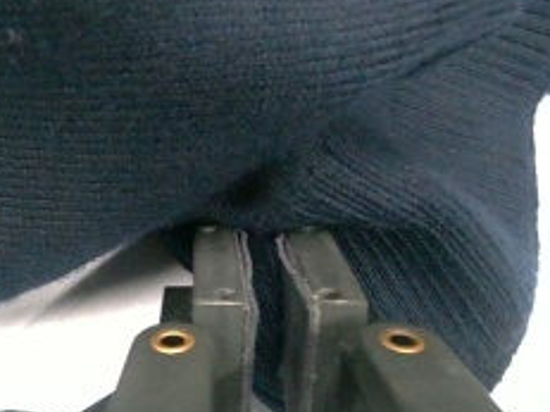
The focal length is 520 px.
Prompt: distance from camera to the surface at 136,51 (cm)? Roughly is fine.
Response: roughly 9 cm

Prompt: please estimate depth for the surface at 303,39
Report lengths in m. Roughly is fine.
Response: roughly 0.10 m

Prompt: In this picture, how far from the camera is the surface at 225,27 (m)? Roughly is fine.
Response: roughly 0.09 m

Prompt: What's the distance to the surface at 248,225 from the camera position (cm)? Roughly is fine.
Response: roughly 10 cm

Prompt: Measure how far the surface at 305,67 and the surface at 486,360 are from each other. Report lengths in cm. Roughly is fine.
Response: roughly 6 cm

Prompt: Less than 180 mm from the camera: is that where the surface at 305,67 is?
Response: yes

